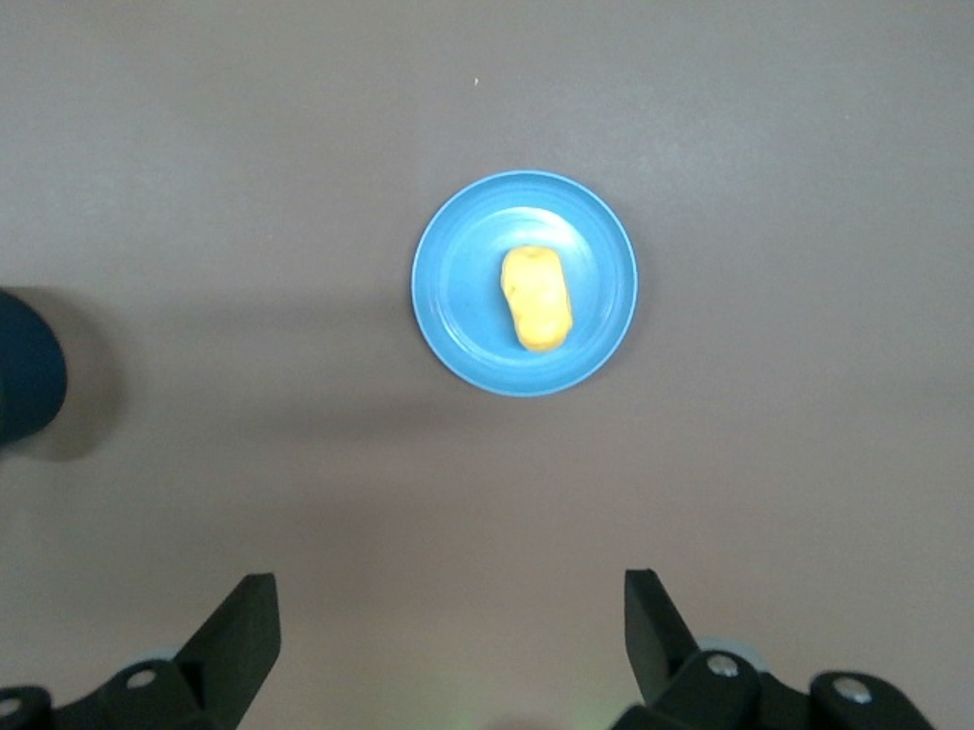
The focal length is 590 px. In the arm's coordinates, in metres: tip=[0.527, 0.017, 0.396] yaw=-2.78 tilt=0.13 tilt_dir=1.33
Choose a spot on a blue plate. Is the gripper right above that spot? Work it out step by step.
Blue plate: pixel (506, 212)
Where the gripper would land: (506, 337)
Error right in the picture ~ 0.001 m
Error up in the picture ~ 0.112 m
Picture right, in the arm's axes = (cos(yaw), sin(yaw)) = (cos(-2.78), sin(-2.78)) = (-0.935, -0.354)
Picture up, in the arm's axes = (-sin(yaw), cos(yaw)) = (0.354, -0.935)
Move = error right * picture right + error up * picture up = 0.001 * (-0.935, -0.354) + 0.112 * (0.354, -0.935) = (0.039, -0.105) m
Target = tip + move = (0.527, 0.017) + (0.039, -0.105) = (0.566, -0.088) m
Length of the move = sqrt(0.039**2 + (-0.105)**2) = 0.112 m
Lined up (within 0.02 m)? 0.112 >= 0.02, so no
